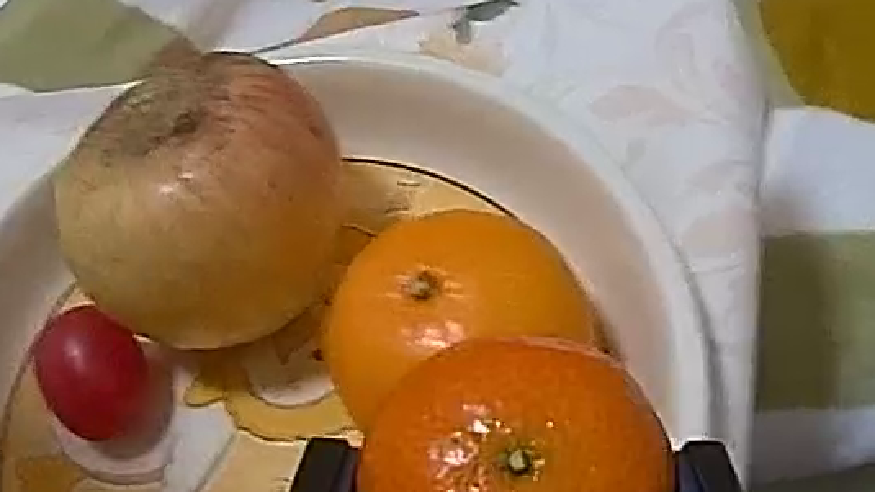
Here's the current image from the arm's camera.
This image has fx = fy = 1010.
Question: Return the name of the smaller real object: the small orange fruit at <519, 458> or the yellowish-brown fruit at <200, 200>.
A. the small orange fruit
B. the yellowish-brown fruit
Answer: A

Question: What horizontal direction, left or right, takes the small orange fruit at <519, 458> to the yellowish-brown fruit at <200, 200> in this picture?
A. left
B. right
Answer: A

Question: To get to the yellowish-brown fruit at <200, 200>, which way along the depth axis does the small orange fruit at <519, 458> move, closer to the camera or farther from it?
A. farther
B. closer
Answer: A

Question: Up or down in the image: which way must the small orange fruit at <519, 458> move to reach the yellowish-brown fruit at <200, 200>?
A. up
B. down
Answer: A

